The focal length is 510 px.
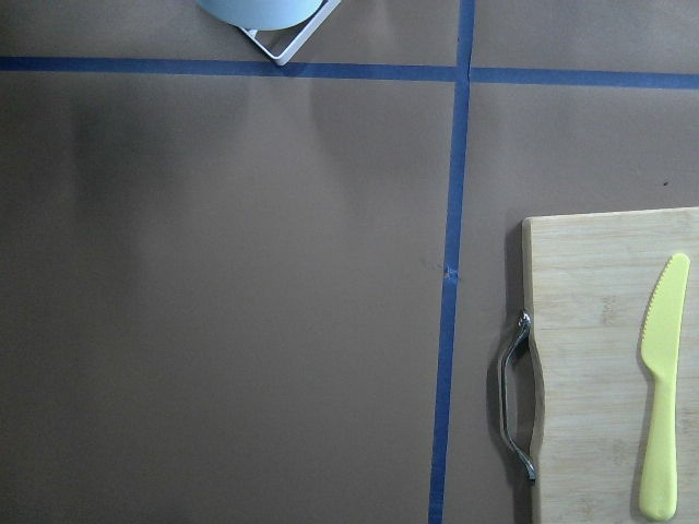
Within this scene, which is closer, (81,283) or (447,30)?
(447,30)

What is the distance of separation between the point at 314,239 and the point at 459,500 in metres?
0.208

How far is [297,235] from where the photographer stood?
1.153 feet

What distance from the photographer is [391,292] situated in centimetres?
35.0

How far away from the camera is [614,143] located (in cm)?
33.4

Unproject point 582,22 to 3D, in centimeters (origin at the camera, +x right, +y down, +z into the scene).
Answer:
(15.3, -15.9, 33.2)

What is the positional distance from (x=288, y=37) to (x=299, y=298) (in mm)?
177

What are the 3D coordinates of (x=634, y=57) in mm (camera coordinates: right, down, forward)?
(186, -136, 331)

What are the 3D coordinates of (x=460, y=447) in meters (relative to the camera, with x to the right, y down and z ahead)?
(0.076, 0.126, 0.352)

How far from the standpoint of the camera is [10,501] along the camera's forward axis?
0.369 metres

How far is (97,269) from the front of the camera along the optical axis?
1.182 feet

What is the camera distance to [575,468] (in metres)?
0.337

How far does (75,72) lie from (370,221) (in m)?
0.232

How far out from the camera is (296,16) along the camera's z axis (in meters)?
0.255

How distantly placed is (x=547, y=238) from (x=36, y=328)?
1.181 feet

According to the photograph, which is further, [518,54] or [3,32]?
[3,32]

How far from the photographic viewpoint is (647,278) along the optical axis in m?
0.325

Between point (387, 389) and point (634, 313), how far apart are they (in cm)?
16.8

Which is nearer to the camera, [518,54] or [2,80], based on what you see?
[518,54]

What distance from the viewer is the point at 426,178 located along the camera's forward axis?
0.344 metres

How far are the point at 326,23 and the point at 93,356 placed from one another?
284 millimetres
